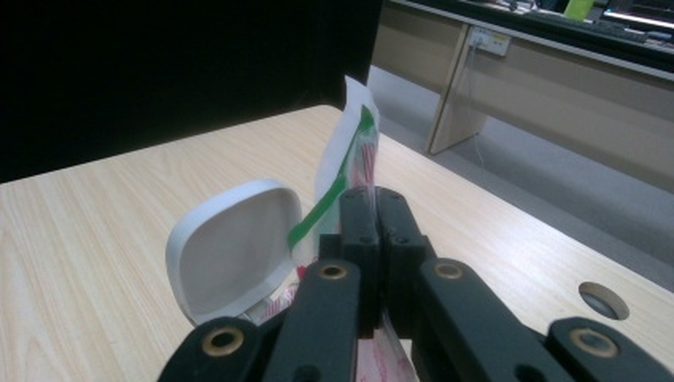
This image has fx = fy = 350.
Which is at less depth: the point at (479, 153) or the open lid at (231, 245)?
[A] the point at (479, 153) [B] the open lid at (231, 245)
B
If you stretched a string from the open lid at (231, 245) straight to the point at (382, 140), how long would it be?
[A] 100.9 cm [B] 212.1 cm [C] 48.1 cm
C
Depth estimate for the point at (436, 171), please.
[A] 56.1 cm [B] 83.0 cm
A
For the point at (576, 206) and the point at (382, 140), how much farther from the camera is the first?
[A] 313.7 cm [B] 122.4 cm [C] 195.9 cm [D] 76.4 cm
B
